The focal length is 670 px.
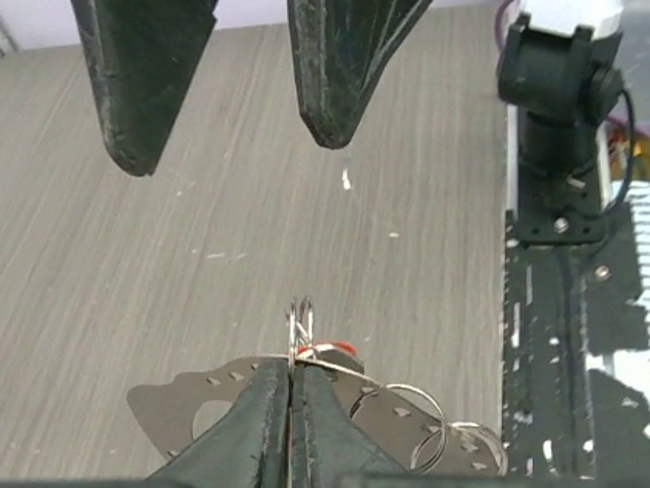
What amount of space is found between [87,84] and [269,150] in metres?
0.320

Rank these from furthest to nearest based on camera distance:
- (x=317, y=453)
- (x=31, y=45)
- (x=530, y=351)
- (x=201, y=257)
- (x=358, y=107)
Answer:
(x=31, y=45) → (x=201, y=257) → (x=530, y=351) → (x=358, y=107) → (x=317, y=453)

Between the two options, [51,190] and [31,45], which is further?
[31,45]

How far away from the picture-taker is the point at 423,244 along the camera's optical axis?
1.976ft

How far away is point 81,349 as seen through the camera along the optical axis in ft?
1.973

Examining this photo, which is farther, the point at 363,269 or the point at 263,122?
the point at 263,122

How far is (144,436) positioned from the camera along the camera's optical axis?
53.1cm

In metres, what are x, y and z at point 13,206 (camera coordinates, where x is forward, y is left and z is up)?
(0.754, 0.358, 0.043)

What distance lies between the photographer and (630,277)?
0.537 meters

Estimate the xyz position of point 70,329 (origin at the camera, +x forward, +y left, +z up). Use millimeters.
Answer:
(620, 243, -82)

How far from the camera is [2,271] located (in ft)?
2.260

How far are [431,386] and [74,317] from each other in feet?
1.135

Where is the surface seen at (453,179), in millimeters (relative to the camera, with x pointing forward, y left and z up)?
(645, -121, 60)

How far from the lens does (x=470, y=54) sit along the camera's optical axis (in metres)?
0.760

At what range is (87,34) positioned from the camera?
0.162 m

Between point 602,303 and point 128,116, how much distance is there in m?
0.456

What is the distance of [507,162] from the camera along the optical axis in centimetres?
64.5

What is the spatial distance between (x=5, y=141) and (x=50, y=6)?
22.8 centimetres

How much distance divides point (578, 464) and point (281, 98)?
1.668 feet

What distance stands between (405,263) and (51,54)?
0.648 m

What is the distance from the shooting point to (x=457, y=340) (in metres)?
0.533

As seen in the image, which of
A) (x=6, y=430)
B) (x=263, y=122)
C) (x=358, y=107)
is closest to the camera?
(x=358, y=107)
